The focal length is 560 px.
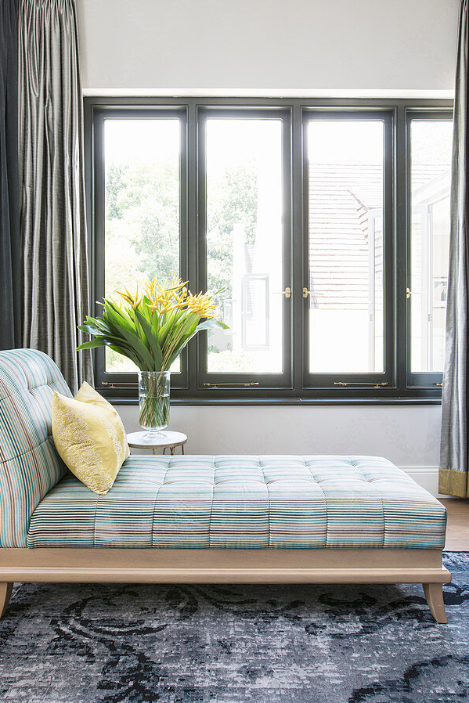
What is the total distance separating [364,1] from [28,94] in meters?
1.85

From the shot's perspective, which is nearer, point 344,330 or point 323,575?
point 323,575

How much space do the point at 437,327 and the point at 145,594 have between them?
85.0 inches

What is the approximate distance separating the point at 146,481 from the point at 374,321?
1.78m

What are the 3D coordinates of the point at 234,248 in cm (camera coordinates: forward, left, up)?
(314, 0, 59)

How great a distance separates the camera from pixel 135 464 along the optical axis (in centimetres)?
219

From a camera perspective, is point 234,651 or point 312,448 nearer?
point 234,651

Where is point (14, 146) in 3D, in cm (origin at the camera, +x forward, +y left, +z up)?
(275, 111, 104)

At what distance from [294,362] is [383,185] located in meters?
1.14

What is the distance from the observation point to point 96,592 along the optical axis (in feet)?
6.65

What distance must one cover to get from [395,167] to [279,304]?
102 cm

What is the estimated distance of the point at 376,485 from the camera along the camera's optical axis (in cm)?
196

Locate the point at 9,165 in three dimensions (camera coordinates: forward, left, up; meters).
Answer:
(2.75, 1.14, 0.94)

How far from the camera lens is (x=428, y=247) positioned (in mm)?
3204

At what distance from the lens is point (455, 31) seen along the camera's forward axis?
9.70 ft

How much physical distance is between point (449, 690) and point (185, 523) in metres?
0.85

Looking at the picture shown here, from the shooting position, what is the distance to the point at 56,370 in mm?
2356

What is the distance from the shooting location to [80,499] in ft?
5.97

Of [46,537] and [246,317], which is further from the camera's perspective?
[246,317]

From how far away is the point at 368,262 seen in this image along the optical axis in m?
3.20

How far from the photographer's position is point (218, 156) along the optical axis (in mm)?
3126
